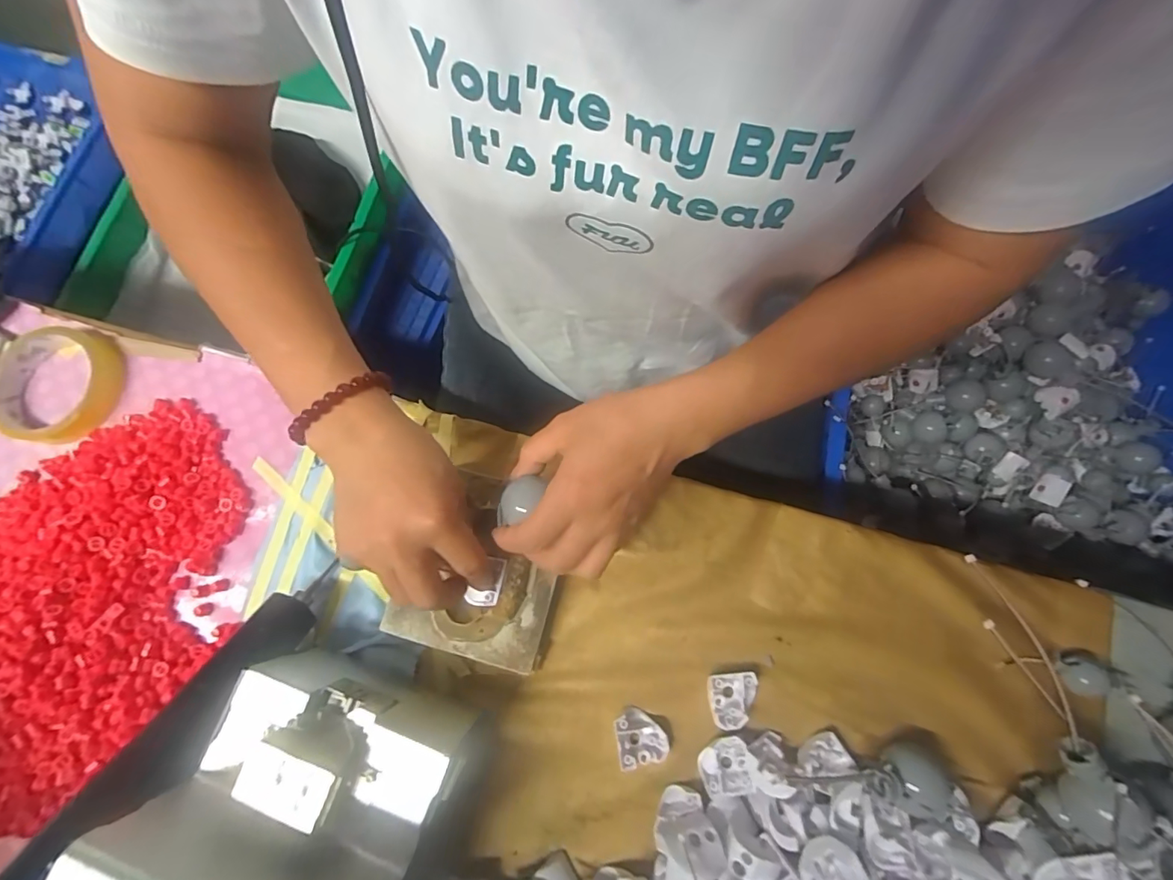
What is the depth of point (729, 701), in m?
0.318
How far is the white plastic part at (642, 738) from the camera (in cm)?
32.0
